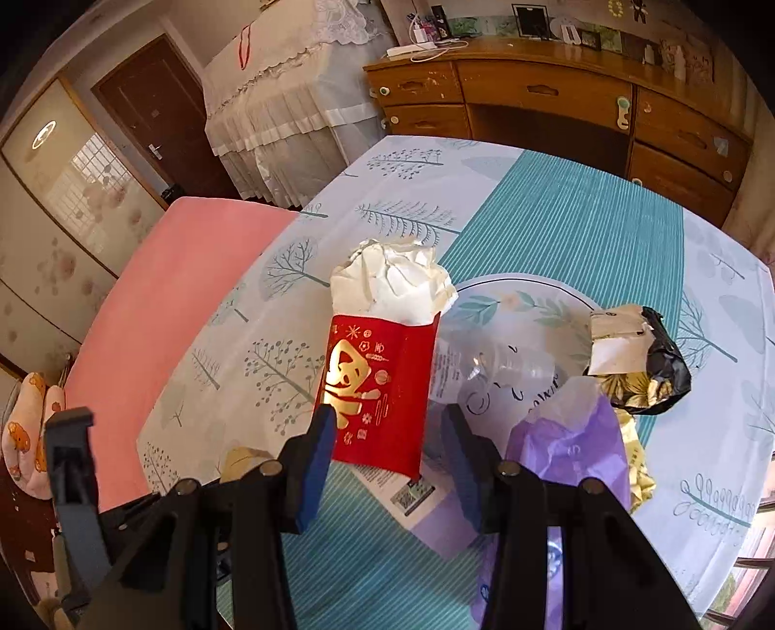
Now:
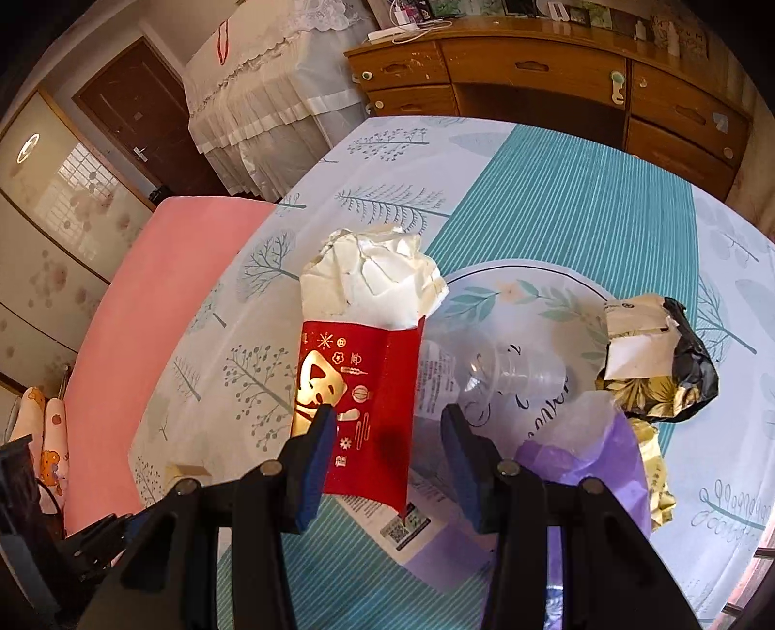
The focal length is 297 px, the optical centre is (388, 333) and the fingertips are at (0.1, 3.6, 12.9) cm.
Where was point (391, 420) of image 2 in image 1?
[406, 400]
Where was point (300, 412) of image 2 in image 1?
[328, 391]
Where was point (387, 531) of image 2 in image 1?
[396, 498]
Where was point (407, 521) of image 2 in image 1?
[414, 489]
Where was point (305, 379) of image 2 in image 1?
[334, 363]
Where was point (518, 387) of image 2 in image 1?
[513, 379]
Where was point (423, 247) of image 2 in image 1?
[436, 259]
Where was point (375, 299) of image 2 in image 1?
[397, 299]
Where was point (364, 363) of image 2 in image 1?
[386, 351]
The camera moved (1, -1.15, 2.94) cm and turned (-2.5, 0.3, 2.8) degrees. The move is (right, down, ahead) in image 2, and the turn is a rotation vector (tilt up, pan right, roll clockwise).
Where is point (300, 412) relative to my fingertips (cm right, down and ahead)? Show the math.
Same point in image 1: (328, 391)
Lens distortion: too large to triangulate
Estimated depth ~ 14.3 cm
Right of the camera ~ -4.5 cm
Down from the camera ~ 4.0 cm
Offset = (right, down, depth) - fingertips = (-4.5, 4.0, 14.3) - (0.1, 3.6, 12.9) = (-4.6, 0.4, 1.4) cm
Between the fingers? maybe
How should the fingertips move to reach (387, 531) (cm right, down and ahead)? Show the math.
Same point in image 1: (396, 498)
Lens distortion: too large to triangulate
Estimated depth ~ 12.5 cm
Right of the camera ~ -0.1 cm
Down from the camera ~ 9.9 cm
Offset = (right, down, depth) - fingertips = (-0.1, 9.9, 12.5) - (0.1, 3.6, 12.9) = (-0.2, 6.3, -0.4) cm
Between the fingers? no
